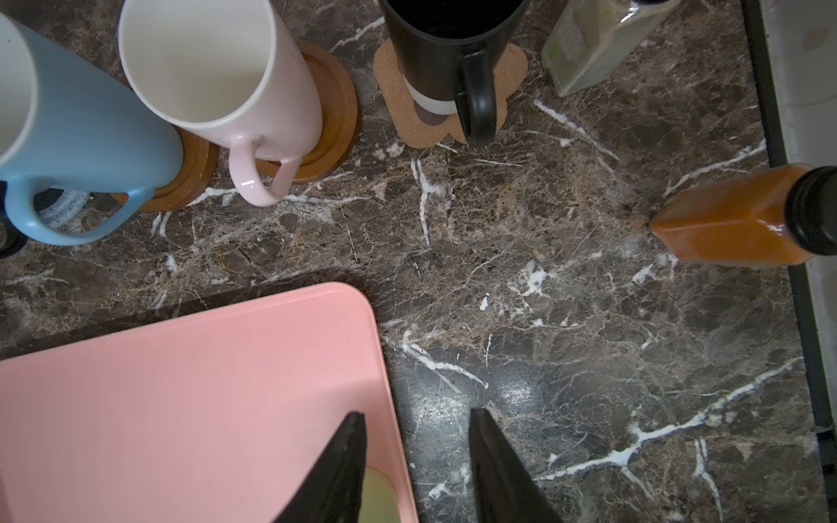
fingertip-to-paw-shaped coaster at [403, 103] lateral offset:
Left 9 millimetres
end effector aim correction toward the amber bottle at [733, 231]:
Right 198 millimetres, then up 20 millimetres
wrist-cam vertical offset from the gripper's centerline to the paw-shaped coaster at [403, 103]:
Up 86 millimetres
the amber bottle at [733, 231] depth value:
182 millimetres
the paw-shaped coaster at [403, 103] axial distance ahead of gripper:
214 millimetres
